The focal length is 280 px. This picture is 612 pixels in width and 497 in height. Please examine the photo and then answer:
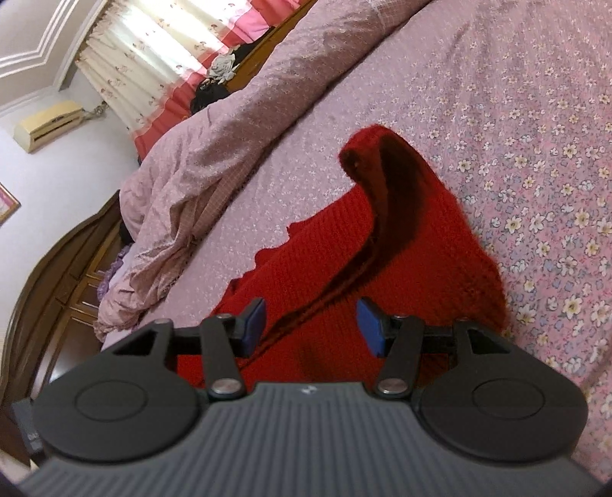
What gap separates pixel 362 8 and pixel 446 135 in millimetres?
530

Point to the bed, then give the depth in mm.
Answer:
(230, 126), 628 mm

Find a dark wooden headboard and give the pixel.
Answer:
(57,268)

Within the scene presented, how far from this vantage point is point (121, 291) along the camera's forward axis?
35.26 inches

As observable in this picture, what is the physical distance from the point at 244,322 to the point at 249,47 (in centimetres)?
261.3

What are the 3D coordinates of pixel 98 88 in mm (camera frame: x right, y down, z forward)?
(-2152, -1493, 2004)

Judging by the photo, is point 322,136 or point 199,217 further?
point 199,217

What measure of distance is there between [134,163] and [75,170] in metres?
0.67

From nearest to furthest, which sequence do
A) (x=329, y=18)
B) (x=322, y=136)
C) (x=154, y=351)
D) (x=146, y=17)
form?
(x=154, y=351) < (x=322, y=136) < (x=329, y=18) < (x=146, y=17)

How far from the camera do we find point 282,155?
0.60m

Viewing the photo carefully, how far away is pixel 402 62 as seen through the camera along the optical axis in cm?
40.6

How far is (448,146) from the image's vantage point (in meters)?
0.22

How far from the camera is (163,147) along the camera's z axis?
3.679 ft

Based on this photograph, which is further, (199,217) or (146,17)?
(146,17)

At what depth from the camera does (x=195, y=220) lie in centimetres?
70.8

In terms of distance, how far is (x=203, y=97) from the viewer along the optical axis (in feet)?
6.97

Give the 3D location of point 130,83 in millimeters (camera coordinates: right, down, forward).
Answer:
(-1750, -1476, 2072)

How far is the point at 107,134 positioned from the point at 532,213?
10.359ft

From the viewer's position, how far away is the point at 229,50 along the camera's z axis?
2.17 meters
